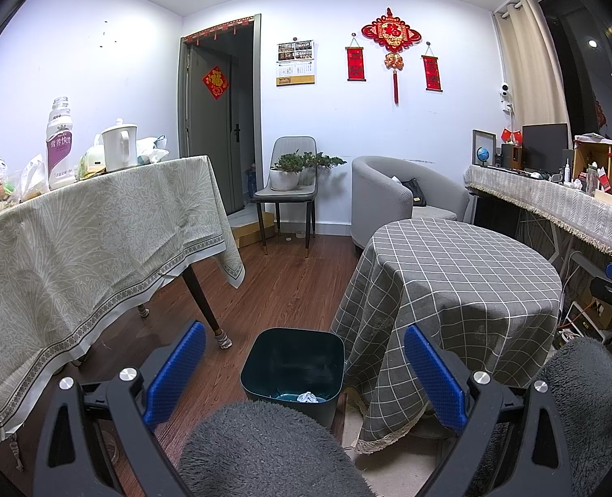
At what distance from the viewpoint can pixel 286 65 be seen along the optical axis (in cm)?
164.4

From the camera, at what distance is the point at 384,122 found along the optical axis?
1.703 meters

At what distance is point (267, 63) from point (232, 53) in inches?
45.36

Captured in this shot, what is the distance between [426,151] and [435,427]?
1866 mm

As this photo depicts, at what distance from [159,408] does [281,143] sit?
201.9 centimetres

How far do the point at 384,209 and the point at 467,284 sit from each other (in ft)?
3.188

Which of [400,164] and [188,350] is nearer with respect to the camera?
[188,350]

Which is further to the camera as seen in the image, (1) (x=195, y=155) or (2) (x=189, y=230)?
(1) (x=195, y=155)

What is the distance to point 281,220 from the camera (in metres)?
2.167

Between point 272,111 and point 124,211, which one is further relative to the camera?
point 272,111

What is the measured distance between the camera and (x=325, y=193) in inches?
79.31

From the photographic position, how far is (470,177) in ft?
5.374

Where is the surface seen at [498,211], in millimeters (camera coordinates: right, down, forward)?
(1491, -296, 1492)

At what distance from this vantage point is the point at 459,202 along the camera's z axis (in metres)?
1.394

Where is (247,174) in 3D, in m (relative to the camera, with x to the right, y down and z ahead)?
(-0.763, -0.973, 3.122)

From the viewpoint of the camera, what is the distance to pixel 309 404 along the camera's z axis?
1.345 feet

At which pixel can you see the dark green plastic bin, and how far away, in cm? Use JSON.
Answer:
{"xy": [293, 365], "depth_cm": 67.5}

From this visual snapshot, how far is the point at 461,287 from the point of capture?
1.135 ft
